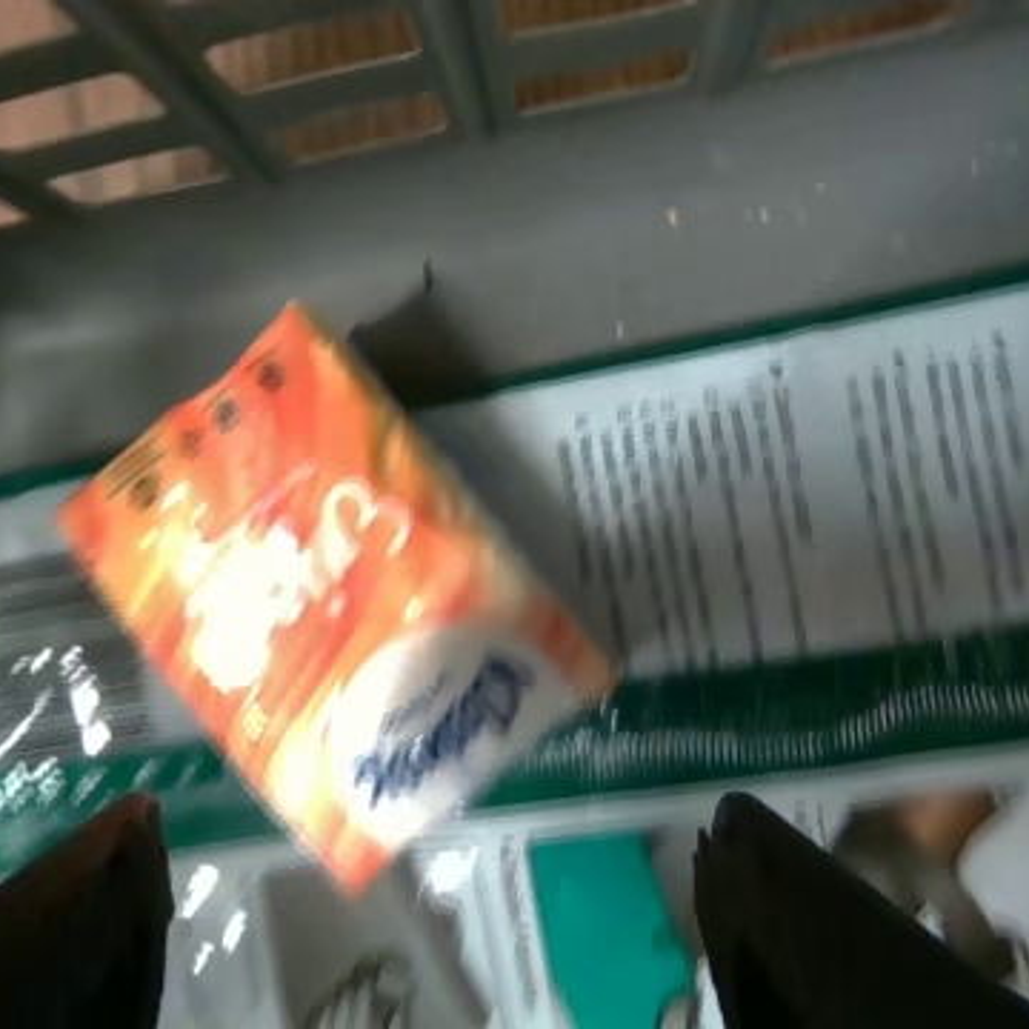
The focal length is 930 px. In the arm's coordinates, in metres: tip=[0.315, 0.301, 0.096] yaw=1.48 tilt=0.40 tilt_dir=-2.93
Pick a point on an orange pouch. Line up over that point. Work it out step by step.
Orange pouch: at (361, 641)
Going straight down, the gripper lands at: (453, 738)
Error right in the picture ≈ -0.013 m
Error up in the picture ≈ 0.013 m
Picture right, in the arm's axes = (cos(yaw), sin(yaw)) = (cos(1.48), sin(1.48)) = (0.091, 0.996)
Picture up, in the arm's axes = (-sin(yaw), cos(yaw)) = (-0.996, 0.091)
Move = error right · picture right + error up · picture up = -0.013 · (0.091, 0.996) + 0.013 · (-0.996, 0.091) = (-0.014, -0.012) m
New position = tip + move = (0.315, 0.301) + (-0.014, -0.012) = (0.301, 0.289) m
Length of the move = √((-0.014)² + (-0.012)²) = 0.018 m
Lined up to begin with (within 0.02 m)? 0.018 < 0.02, so yes
